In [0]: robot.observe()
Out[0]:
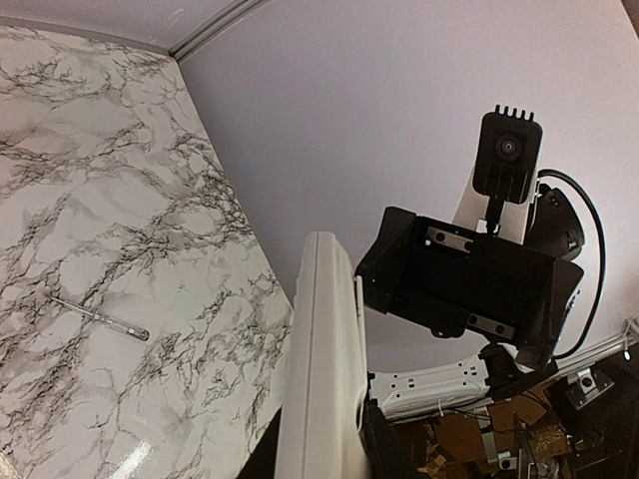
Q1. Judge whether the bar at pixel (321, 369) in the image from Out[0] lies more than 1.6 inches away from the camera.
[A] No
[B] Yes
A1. [B] Yes

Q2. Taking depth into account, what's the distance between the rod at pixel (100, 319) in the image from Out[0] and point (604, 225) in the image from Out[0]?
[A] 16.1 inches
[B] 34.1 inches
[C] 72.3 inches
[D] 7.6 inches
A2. [B] 34.1 inches

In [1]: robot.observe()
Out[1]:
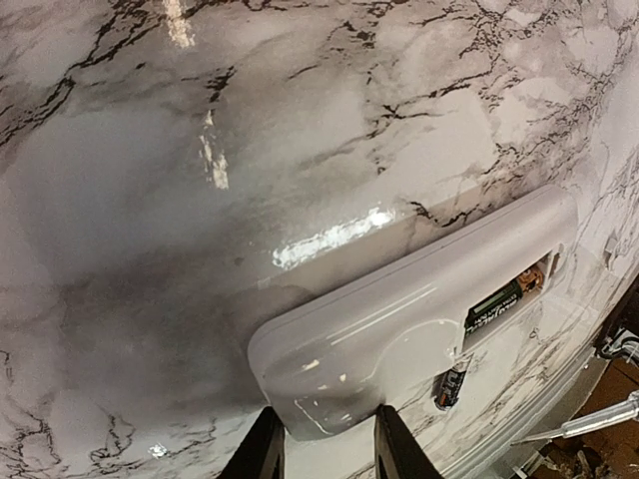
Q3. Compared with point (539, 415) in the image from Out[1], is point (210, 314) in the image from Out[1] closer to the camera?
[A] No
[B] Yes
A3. [B] Yes

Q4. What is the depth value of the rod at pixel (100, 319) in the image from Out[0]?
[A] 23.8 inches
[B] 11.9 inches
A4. [B] 11.9 inches

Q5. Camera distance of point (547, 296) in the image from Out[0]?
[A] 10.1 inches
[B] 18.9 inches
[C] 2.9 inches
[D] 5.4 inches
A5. [D] 5.4 inches

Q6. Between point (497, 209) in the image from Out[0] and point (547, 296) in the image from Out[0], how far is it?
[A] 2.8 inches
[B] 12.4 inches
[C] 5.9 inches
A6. [A] 2.8 inches

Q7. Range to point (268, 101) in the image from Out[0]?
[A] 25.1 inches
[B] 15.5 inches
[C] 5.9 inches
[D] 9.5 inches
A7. [A] 25.1 inches

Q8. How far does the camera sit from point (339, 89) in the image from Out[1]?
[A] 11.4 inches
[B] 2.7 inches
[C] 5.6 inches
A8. [B] 2.7 inches

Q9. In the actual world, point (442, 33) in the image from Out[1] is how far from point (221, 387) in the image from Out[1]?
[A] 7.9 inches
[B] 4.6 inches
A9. [B] 4.6 inches

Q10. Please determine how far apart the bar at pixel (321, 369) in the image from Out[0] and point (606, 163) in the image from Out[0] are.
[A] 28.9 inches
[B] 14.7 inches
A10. [A] 28.9 inches

